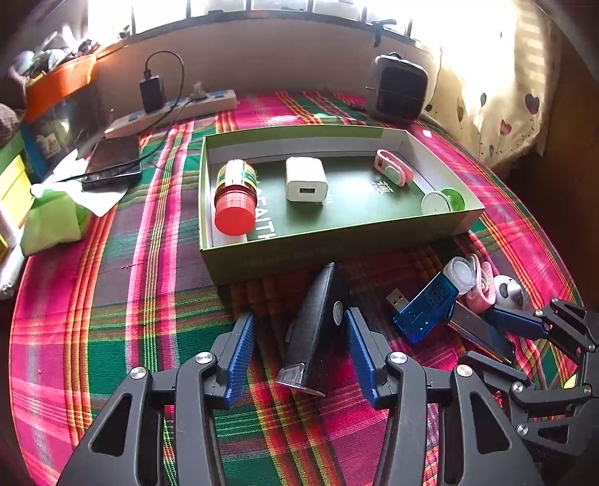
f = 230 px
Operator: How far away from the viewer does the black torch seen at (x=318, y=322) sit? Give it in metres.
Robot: Approx. 0.101 metres
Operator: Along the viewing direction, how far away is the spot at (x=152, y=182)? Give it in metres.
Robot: Approx. 0.196 metres
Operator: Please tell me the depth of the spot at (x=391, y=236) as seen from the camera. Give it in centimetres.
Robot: Approx. 14.6 centimetres
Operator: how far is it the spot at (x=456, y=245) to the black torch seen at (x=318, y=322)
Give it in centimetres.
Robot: Approx. 16.0 centimetres
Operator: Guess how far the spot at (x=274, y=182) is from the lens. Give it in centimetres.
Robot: Approx. 20.0 centimetres
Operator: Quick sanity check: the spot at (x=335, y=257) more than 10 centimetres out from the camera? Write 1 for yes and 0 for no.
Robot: 1
